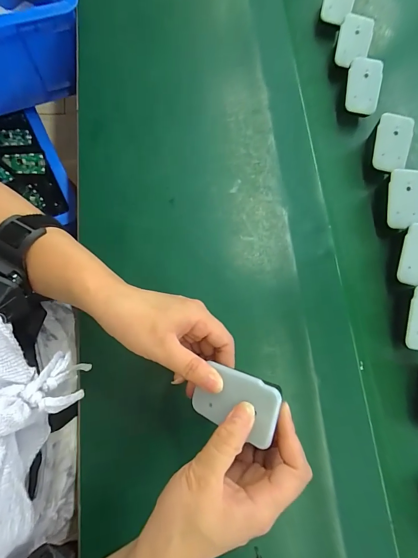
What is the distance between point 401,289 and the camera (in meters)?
0.344

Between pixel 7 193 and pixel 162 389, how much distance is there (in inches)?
9.45

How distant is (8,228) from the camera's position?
0.836 ft

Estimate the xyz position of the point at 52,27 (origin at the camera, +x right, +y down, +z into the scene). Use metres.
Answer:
(-0.216, -0.346, 0.420)

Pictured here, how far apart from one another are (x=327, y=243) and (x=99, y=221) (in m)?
0.273

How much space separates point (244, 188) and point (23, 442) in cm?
32.6

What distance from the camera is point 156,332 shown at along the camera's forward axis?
0.748 feet

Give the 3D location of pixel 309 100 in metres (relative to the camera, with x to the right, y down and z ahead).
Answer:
(0.142, -0.252, 0.431)

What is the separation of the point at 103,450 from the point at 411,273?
0.367m

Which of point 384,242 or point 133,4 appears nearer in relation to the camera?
point 384,242

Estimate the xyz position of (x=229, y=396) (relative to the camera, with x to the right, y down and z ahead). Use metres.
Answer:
(0.016, 0.089, 0.231)

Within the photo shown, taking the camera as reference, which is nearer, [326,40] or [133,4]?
[326,40]

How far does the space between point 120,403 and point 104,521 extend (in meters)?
0.092

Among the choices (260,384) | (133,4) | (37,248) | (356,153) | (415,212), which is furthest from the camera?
(133,4)

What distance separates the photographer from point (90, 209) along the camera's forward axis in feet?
1.192

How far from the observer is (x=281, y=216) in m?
0.363

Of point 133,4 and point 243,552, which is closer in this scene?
point 243,552

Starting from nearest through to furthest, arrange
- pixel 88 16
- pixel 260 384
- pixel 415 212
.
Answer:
pixel 260 384 < pixel 415 212 < pixel 88 16

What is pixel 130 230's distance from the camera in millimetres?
365

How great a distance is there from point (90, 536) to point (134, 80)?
4.086ft

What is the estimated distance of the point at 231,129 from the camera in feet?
1.292

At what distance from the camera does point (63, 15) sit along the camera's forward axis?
16.03 inches

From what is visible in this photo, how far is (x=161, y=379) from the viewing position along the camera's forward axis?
30.9 centimetres
